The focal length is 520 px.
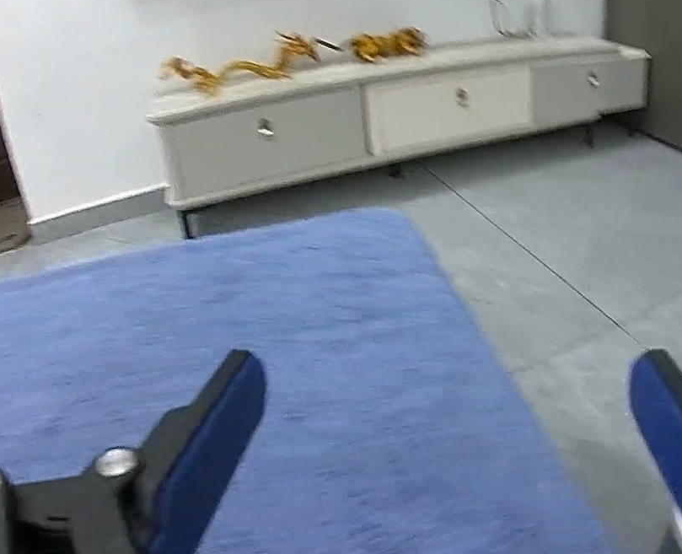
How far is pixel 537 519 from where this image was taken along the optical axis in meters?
0.24

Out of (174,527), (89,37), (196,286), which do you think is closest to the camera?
(174,527)

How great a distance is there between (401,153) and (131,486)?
1.63m

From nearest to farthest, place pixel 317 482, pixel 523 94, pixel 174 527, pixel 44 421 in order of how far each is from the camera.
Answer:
pixel 174 527
pixel 317 482
pixel 44 421
pixel 523 94

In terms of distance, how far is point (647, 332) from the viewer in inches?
37.63

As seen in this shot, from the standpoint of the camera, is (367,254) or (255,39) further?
(255,39)

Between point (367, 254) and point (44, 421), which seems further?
point (367, 254)

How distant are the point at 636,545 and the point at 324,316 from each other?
0.59m

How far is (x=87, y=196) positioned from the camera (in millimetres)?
1696

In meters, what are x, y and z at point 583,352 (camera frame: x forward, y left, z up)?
(0.954, -0.480, -0.164)

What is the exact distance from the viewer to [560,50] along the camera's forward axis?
162.4 centimetres

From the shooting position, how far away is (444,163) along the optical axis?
1.83 metres

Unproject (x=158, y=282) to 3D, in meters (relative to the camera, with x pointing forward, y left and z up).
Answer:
(0.490, 0.182, -0.010)

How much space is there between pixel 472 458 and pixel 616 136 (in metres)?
2.05

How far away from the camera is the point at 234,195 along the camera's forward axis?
1553 mm

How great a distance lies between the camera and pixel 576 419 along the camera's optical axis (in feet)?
2.70

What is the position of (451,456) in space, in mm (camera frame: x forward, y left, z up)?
(288, -61, -107)

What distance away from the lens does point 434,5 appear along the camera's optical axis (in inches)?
65.45

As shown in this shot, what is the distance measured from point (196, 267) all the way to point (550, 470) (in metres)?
0.37

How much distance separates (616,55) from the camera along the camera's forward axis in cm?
164.0

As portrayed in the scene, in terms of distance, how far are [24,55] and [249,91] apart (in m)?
0.84

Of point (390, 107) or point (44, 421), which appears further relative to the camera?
point (390, 107)

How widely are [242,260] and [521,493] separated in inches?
13.37
